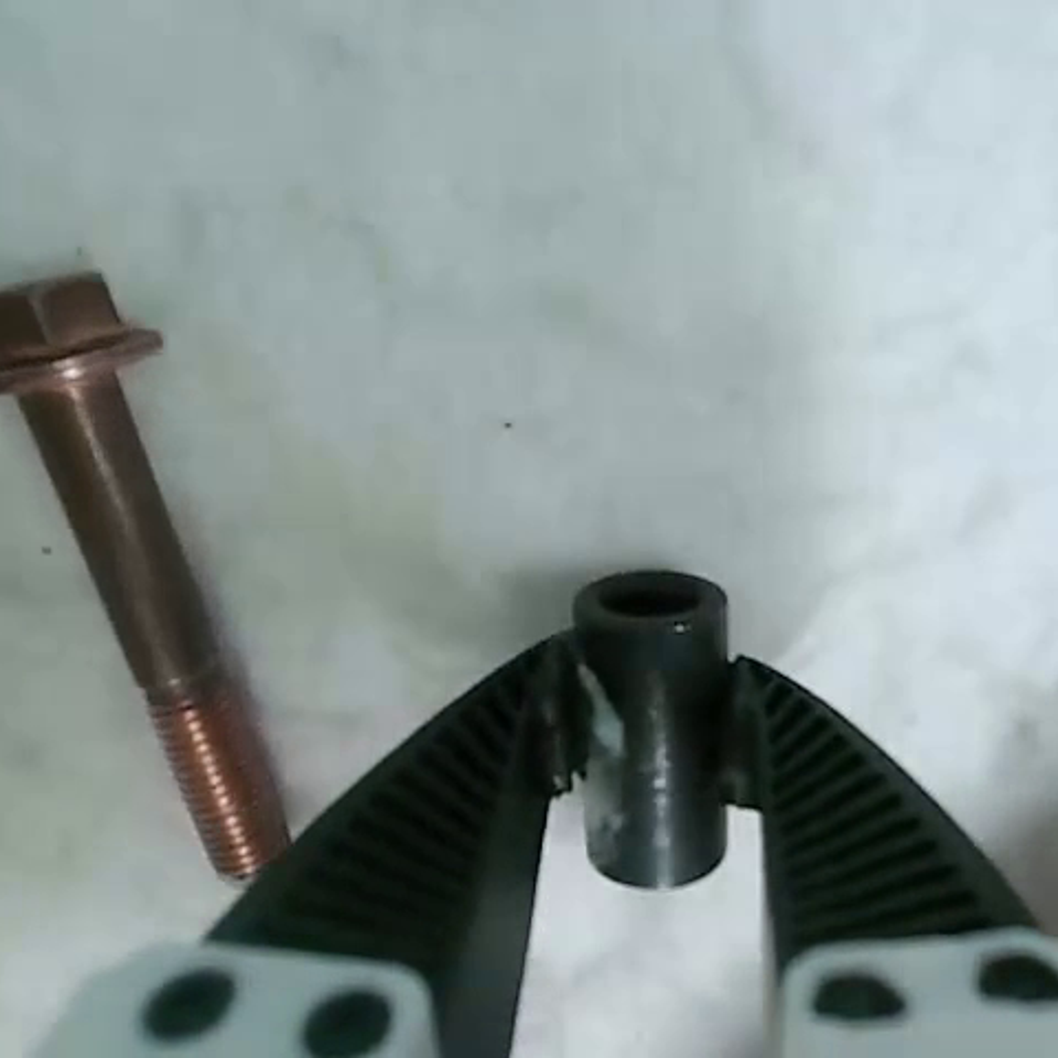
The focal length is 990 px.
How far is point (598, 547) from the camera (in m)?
0.135
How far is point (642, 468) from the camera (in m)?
0.132
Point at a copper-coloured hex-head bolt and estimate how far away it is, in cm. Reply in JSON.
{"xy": [126, 574], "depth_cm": 12.1}
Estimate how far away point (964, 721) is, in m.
0.148
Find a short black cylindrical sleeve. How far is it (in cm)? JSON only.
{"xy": [653, 728], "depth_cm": 12.0}
